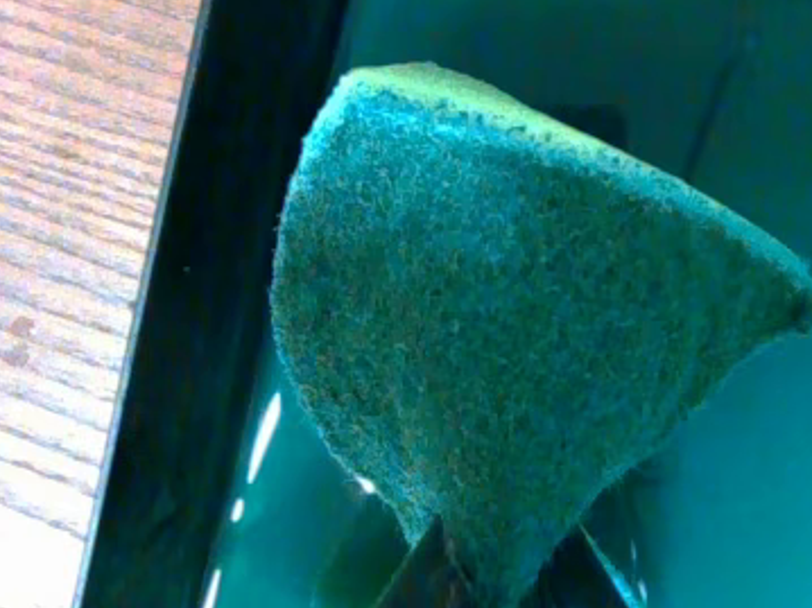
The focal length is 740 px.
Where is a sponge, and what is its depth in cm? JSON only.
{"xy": [525, 294], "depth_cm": 8.0}
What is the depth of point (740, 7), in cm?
12.4
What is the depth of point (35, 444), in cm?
14.3
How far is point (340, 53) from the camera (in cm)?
12.7
